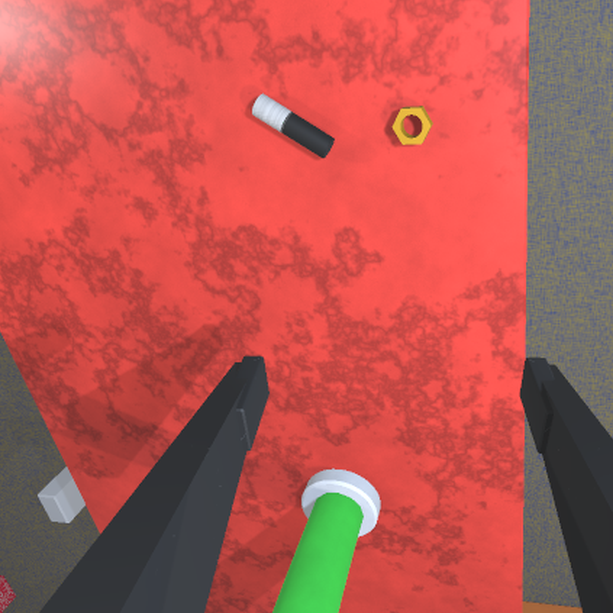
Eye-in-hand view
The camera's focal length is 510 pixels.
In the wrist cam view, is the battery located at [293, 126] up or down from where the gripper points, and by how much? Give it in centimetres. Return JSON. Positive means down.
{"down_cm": -1.2}
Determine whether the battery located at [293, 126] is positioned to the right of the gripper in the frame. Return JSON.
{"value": false}
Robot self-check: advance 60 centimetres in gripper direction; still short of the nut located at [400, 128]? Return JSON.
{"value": false}
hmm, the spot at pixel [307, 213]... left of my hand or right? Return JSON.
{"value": "left"}
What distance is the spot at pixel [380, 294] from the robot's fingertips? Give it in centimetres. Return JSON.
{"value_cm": 32.4}
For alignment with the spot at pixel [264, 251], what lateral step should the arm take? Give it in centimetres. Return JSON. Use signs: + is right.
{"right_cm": -11.9}
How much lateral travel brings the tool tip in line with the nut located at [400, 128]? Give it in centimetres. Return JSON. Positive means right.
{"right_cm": 0.4}
